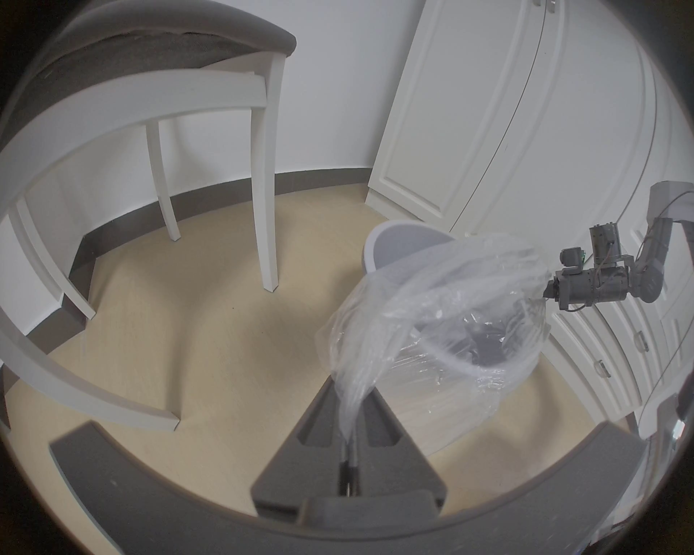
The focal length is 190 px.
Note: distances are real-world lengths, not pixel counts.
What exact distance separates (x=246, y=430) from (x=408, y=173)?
2.721 ft

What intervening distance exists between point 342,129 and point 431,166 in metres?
0.440

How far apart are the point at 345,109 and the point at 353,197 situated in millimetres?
402

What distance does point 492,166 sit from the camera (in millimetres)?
402

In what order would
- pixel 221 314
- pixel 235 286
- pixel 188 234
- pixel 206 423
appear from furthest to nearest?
pixel 188 234 → pixel 235 286 → pixel 221 314 → pixel 206 423

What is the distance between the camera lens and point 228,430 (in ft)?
0.686

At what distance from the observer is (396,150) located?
23.61 inches

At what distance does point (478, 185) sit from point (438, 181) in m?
0.132

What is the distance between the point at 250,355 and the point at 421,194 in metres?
0.699

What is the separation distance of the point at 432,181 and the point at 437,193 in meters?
0.045

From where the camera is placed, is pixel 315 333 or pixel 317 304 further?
pixel 317 304

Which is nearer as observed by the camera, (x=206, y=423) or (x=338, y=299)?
(x=206, y=423)

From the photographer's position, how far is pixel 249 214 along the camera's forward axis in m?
0.587

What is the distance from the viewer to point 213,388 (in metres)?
0.244

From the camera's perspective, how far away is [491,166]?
404 millimetres

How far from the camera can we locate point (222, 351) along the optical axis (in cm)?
29.2

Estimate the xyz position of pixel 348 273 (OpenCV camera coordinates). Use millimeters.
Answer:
(7, -9, 504)

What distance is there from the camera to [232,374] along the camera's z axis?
10.66 inches

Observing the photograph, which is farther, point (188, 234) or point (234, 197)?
point (234, 197)

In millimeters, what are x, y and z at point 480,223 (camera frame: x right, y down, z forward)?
(427, -170, 500)

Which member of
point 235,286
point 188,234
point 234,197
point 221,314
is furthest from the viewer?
point 234,197

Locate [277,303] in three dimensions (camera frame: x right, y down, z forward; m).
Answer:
(-0.151, 0.057, 0.391)

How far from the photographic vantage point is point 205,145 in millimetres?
404
